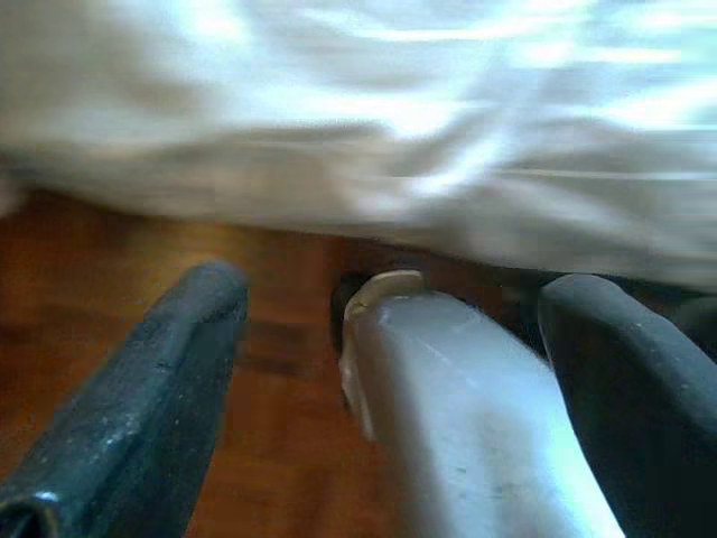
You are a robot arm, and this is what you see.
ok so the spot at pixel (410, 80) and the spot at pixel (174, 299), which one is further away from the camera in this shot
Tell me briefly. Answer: Looks like the spot at pixel (410, 80).
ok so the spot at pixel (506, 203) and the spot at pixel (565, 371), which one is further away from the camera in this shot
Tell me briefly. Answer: Looks like the spot at pixel (506, 203).
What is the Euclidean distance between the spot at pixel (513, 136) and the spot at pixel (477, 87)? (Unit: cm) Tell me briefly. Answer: It's about 2.4 centimetres.
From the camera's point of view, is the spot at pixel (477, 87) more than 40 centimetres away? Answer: Nope
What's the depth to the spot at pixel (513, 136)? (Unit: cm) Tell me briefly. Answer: Approximately 17.7 centimetres.
